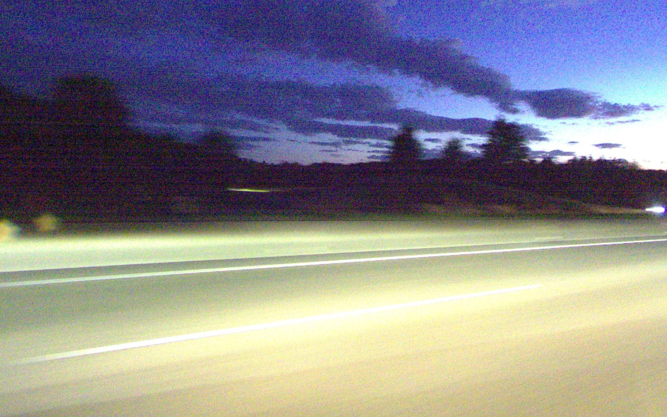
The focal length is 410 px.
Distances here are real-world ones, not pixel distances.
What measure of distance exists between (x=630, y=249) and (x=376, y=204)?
2501cm

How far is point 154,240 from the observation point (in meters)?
8.63

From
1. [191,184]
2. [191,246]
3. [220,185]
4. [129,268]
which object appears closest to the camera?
[129,268]

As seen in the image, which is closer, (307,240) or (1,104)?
(307,240)

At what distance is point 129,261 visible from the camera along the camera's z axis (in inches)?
325

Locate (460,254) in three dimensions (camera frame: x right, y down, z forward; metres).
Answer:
(3.39, 1.18, 10.95)

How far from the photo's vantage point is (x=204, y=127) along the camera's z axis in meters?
52.9

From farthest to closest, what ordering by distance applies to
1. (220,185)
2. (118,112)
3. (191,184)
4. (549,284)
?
1. (220,185)
2. (191,184)
3. (118,112)
4. (549,284)

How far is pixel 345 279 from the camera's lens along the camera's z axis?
728 cm

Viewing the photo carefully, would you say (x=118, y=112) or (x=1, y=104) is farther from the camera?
(x=118, y=112)

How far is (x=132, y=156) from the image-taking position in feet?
129

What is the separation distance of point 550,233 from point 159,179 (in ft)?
120

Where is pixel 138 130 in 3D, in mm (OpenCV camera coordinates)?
(-20544, -7881, 43184)

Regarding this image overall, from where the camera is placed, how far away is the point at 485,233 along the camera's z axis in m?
13.9

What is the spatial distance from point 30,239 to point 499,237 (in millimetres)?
13102

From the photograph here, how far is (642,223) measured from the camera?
64.5 ft

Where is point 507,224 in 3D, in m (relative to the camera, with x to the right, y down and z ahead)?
(6.18, 0.54, 14.52)

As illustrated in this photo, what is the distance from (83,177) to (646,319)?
37.1 meters

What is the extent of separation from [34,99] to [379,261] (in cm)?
4404

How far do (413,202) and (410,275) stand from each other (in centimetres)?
3272

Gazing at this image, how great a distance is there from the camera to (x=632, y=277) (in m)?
8.17

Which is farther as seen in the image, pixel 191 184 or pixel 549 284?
pixel 191 184

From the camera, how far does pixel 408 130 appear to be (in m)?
51.8
